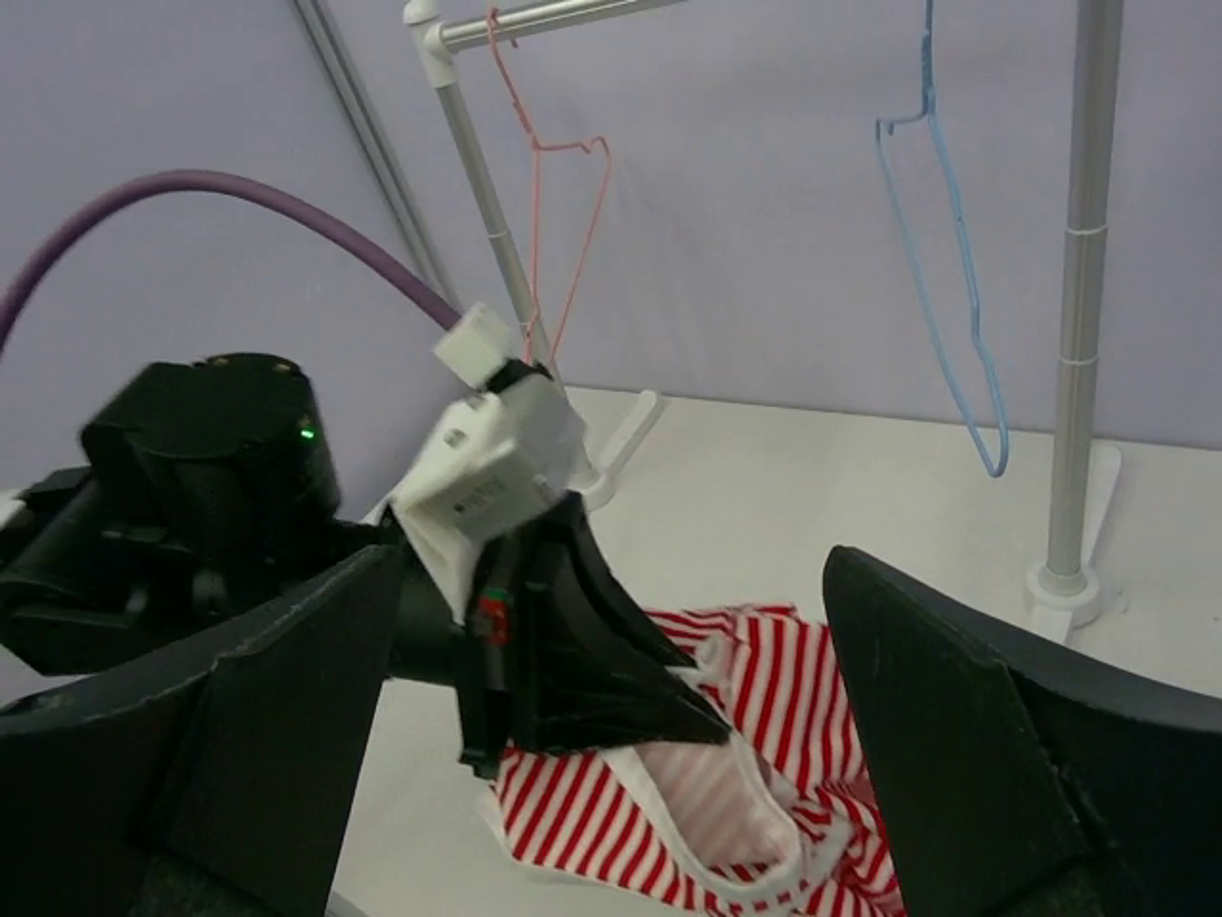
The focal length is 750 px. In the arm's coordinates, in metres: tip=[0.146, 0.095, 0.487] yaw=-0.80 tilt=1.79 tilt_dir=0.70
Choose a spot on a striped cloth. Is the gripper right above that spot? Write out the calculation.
Striped cloth: pixel (760, 822)
Spot straight below the gripper: below the picture
Error right in the picture ≈ 0.006 m
Error up in the picture ≈ 0.032 m
Picture right, in the arm's axes = (cos(yaw), sin(yaw)) = (cos(-0.80), sin(-0.80)) = (0.697, -0.717)
Picture up, in the arm's axes = (-sin(yaw), cos(yaw)) = (0.717, 0.697)
Move = error right · picture right + error up · picture up = 0.006 · (0.697, -0.717) + 0.032 · (0.717, 0.697) = (0.027, 0.018) m
Goal = tip + move = (0.146, 0.095) + (0.027, 0.018) = (0.173, 0.113) m
Length of the move = √(0.027² + 0.018²) = 0.032 m
Lined up (within 0.02 m)? 0.032 ≥ 0.02, so no
